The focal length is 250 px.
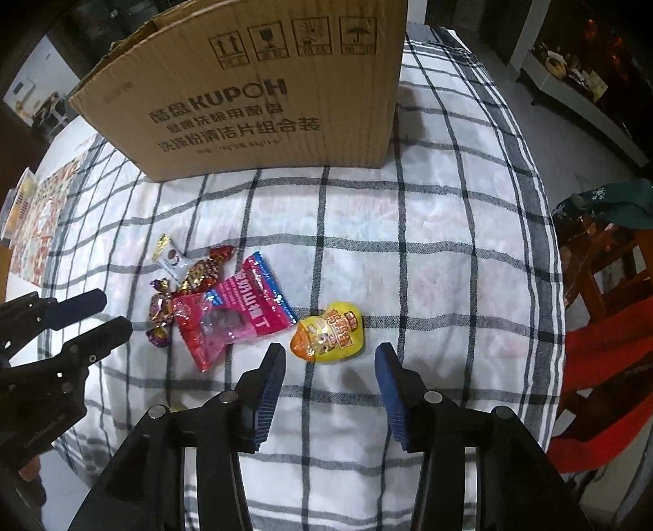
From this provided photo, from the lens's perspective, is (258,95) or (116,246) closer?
(258,95)

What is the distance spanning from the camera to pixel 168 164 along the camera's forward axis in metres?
0.179

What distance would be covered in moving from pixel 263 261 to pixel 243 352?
0.218 feet

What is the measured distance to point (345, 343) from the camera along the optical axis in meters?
0.149

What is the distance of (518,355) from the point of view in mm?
149

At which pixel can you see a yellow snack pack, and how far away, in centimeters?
(329, 333), 15.0 centimeters

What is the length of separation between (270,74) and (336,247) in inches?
4.89

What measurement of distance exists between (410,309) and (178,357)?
18.2 cm

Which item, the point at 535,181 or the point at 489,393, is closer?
the point at 489,393

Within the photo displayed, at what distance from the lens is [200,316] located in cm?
15.1

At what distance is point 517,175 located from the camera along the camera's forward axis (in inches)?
7.13

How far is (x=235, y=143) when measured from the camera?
161 millimetres

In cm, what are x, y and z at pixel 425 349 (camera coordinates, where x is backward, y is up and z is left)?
(-15.8, -4.6, -6.4)

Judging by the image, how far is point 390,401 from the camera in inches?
3.61

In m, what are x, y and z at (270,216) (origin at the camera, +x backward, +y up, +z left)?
(-0.189, 0.051, 0.047)

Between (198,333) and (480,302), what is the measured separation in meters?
0.201

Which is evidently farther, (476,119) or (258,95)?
(476,119)

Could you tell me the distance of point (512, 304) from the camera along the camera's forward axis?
0.519ft
